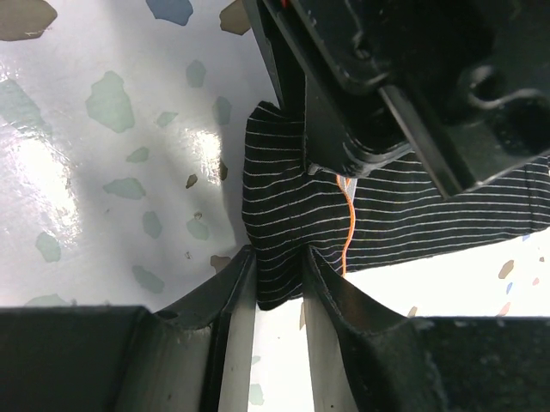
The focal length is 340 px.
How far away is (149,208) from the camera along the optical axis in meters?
0.13

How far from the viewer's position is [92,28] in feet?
0.36

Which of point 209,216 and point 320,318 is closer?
point 320,318

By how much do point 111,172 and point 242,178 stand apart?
51 millimetres

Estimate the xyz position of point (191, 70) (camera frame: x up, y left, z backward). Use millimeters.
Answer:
(52, 34, -125)

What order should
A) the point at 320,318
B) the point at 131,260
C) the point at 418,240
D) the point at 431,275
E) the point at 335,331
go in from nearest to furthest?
the point at 335,331
the point at 320,318
the point at 131,260
the point at 418,240
the point at 431,275

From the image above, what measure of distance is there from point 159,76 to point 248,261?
74mm

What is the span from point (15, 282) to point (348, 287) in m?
0.12

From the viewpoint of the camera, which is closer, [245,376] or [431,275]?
[245,376]

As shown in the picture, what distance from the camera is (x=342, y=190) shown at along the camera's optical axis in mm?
150

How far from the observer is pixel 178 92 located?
0.12 metres

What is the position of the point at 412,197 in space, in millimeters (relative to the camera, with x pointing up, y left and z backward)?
(7, -67, -174)

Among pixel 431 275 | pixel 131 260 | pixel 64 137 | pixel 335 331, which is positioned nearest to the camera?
pixel 335 331

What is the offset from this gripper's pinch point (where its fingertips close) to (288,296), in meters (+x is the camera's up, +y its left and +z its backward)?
(-0.021, -0.004, -0.005)

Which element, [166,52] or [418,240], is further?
[418,240]

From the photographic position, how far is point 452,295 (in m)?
0.24

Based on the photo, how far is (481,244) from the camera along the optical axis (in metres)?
0.22

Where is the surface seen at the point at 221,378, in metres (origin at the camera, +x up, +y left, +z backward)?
(-0.032, 0.011, -0.064)

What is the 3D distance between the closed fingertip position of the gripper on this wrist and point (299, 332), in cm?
6.0

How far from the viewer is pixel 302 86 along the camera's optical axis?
106 mm

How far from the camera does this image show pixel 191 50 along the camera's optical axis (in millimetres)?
123

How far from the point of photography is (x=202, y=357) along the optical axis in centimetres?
5.2

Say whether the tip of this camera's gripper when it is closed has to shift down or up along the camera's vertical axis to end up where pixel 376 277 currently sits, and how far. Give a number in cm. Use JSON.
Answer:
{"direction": "down", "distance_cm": 2.1}

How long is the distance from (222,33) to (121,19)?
34 millimetres

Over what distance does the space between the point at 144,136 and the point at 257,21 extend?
2.45 inches

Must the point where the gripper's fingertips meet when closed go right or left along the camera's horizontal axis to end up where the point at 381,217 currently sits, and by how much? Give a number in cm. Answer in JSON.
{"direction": "right", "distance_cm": 5.1}
